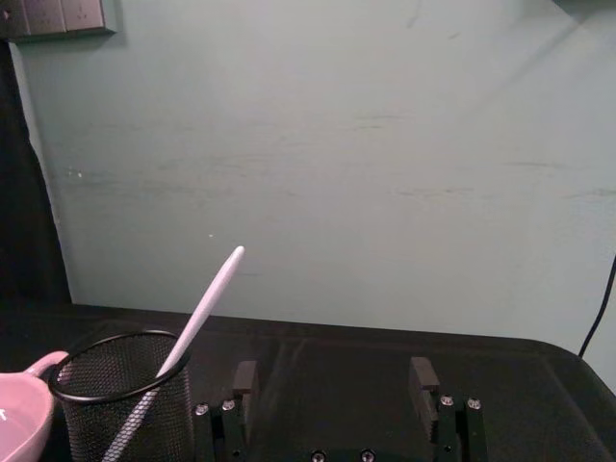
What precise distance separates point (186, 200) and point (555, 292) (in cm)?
80.2

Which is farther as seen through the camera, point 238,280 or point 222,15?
point 238,280

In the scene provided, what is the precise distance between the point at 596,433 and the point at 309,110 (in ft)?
2.13

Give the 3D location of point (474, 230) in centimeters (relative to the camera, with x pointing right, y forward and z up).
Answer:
(33.1, 75.1, 0.3)

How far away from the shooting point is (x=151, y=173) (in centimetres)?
86.3

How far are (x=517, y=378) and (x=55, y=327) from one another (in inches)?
23.43

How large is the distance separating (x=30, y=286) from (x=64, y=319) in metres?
0.48

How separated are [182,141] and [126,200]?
0.21 meters

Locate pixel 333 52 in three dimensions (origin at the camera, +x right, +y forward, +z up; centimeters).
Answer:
(5.0, 72.2, 34.4)

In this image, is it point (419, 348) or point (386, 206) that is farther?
point (386, 206)

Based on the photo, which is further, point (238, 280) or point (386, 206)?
point (238, 280)

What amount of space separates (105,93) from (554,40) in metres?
0.90

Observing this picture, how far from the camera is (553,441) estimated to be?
33.1 centimetres

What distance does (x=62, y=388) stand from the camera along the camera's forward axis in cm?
23.9

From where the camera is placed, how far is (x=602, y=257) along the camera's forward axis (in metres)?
0.72

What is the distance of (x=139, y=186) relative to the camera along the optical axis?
2.879ft

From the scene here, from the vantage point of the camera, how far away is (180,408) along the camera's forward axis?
0.26m

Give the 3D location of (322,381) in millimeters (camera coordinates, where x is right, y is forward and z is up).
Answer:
(17, 403, -159)

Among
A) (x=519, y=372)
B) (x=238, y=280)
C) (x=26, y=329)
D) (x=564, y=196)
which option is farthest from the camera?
(x=238, y=280)

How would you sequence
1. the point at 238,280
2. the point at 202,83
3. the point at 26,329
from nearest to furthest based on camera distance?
the point at 26,329 < the point at 202,83 < the point at 238,280

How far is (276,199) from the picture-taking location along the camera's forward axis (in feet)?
2.68

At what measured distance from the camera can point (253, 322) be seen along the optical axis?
52.4cm

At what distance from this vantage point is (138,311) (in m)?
0.57
